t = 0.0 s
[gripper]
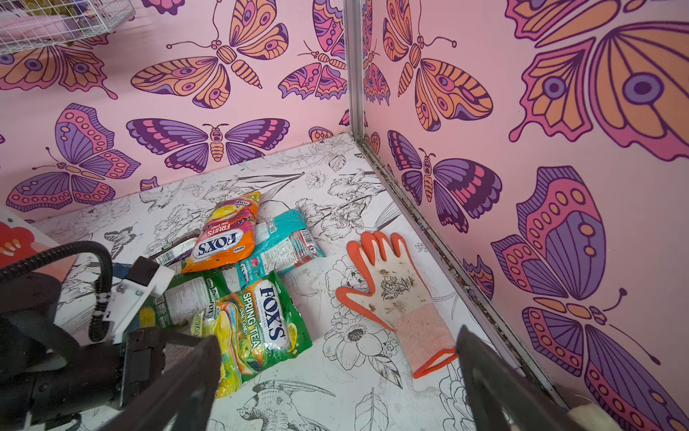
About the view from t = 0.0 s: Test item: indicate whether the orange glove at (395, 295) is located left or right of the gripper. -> Right.
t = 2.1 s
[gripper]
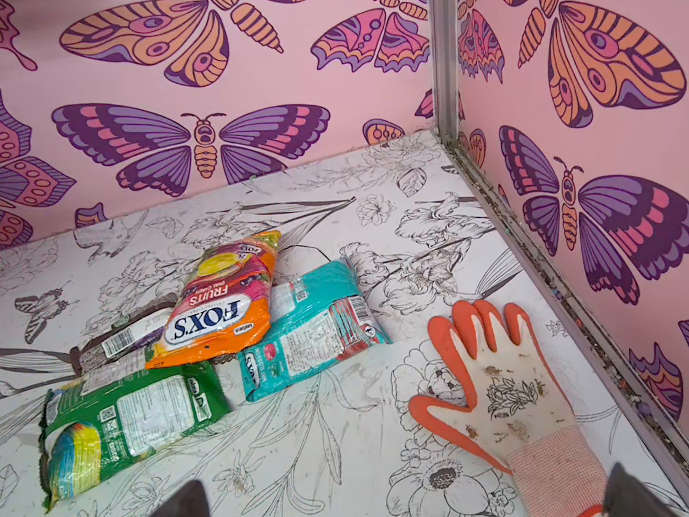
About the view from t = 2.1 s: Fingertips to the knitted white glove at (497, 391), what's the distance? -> 300 millimeters.
